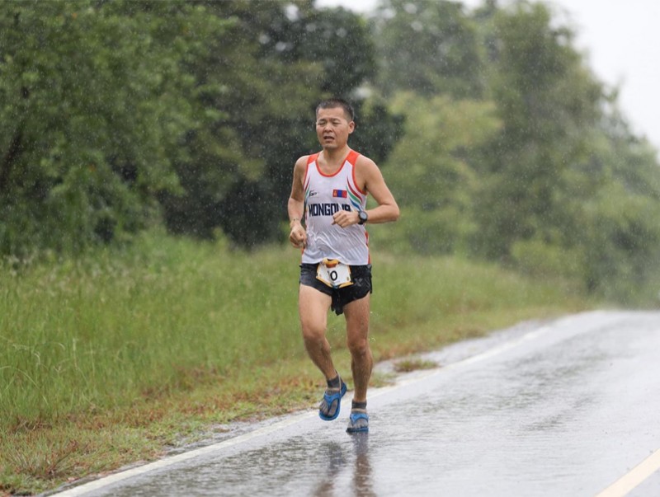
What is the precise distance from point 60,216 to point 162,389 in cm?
1359

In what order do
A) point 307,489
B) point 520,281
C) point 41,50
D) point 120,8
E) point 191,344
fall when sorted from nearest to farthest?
point 307,489 → point 191,344 → point 41,50 → point 120,8 → point 520,281

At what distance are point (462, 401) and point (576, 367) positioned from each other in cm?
552

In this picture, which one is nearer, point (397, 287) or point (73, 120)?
point (73, 120)

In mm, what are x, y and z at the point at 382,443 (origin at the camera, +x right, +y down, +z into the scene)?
(337, 1252, 16578)

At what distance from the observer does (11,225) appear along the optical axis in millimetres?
34531

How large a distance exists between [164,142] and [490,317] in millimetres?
6730

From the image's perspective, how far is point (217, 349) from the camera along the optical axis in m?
26.5

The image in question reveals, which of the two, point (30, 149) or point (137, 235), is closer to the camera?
point (30, 149)

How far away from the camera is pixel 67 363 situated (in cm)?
2192

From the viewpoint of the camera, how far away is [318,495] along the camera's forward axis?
1312 cm

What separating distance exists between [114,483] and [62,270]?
14.3 metres

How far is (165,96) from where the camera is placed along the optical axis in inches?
1577

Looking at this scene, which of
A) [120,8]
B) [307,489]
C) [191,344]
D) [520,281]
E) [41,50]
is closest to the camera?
[307,489]

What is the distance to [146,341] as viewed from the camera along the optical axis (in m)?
25.0

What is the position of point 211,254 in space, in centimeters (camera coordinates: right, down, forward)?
(-233, 11, 5072)

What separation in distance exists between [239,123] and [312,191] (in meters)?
47.2

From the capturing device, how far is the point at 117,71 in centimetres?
3453

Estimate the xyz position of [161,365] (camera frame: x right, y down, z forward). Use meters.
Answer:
(-1.58, 1.09, 24.08)

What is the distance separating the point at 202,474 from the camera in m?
14.6

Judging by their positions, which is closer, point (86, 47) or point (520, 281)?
point (86, 47)

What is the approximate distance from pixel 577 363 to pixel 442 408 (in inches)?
278

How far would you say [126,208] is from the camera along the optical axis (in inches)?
1606
